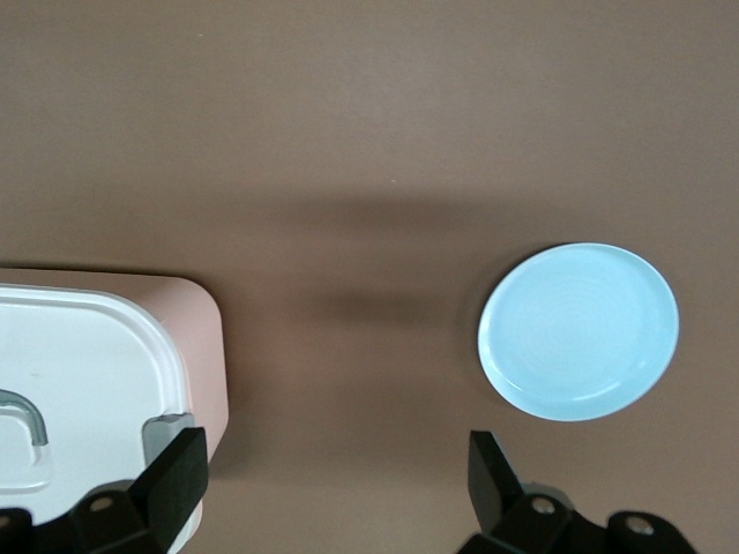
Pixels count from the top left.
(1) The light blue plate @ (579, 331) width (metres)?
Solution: 0.186 m
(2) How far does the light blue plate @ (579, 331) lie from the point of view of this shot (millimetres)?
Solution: 441 mm
